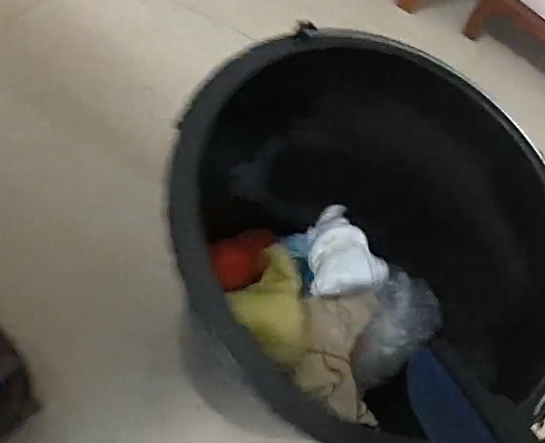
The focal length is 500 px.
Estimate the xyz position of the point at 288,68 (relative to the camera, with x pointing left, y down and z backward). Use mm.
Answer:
(-11, -88, -275)

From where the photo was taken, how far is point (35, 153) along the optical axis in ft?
1.521

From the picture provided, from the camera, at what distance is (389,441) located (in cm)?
18.7

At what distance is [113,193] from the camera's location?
1.531 ft

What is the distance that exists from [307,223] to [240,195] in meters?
0.090

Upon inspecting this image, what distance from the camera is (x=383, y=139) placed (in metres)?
0.348

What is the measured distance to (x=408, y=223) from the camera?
0.390 m

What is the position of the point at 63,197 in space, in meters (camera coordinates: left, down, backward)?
(0.204, -0.023, -0.451)

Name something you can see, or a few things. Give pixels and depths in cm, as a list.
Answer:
- black round bin [518, 169]: 29.3 cm

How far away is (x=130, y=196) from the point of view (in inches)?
18.46

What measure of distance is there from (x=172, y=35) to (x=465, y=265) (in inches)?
17.52

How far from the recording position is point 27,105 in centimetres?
48.7

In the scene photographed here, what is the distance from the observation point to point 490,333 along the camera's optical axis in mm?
303

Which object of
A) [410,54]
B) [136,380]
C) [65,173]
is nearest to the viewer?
[410,54]

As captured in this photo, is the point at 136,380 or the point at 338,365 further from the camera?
the point at 136,380

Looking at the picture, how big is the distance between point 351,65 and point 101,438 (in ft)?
1.129

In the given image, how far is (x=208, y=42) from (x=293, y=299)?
0.377m

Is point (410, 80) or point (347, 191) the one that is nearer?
point (410, 80)
